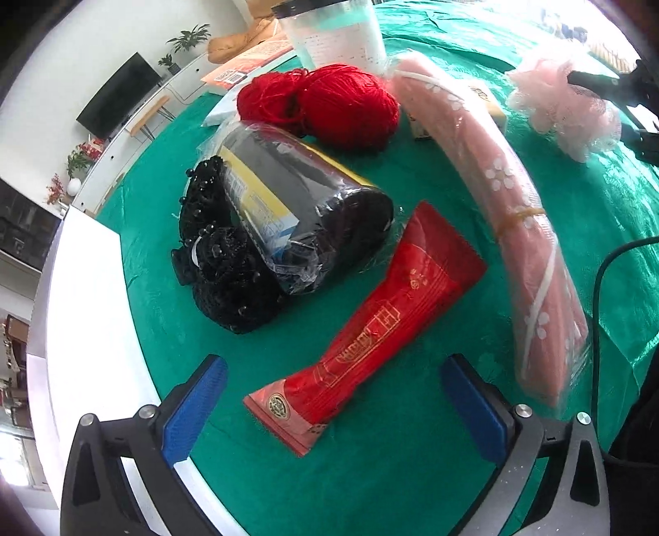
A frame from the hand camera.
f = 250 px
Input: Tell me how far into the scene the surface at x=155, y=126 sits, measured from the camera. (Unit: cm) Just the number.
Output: 164.8
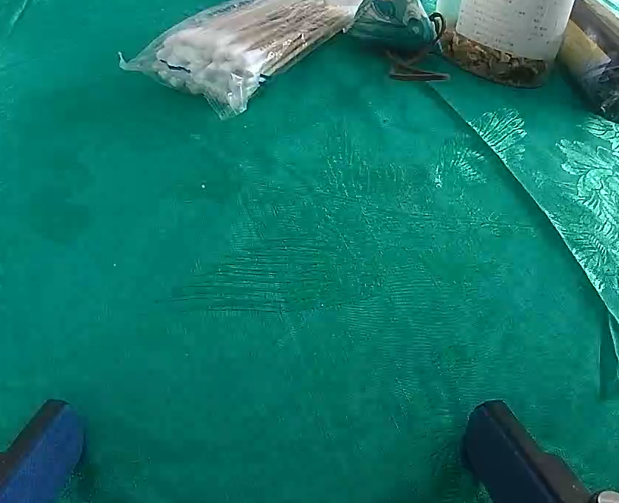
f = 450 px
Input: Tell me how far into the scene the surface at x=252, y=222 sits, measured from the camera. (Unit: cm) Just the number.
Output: 15.5
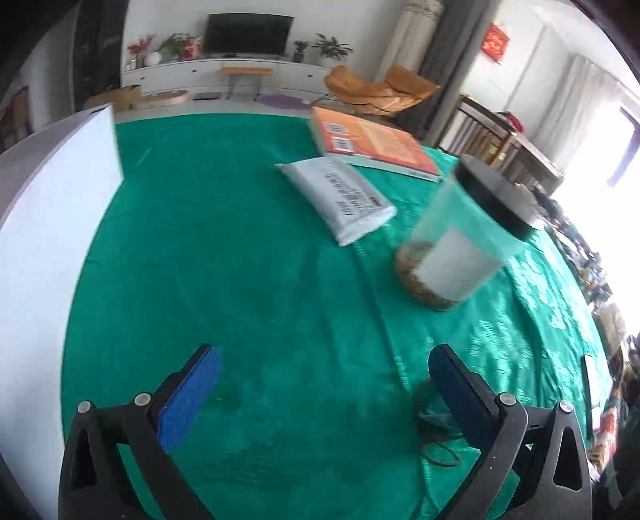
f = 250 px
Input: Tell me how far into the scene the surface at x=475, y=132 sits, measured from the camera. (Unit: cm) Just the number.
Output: 163.3
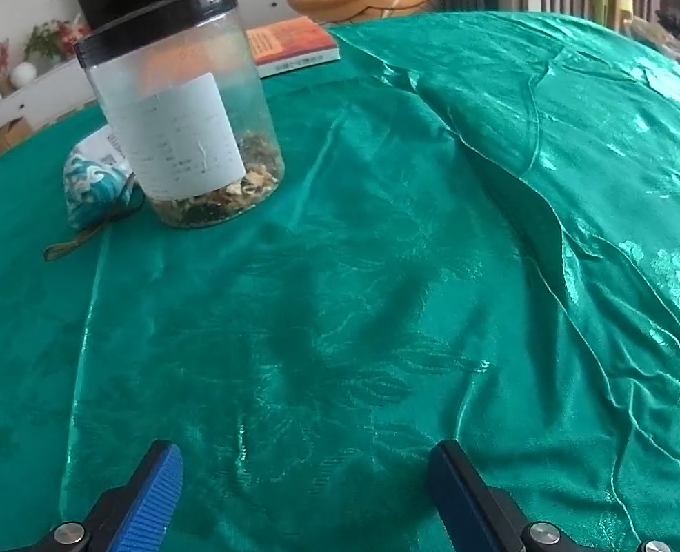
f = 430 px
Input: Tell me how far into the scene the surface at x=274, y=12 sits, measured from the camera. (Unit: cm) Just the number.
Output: 230.3
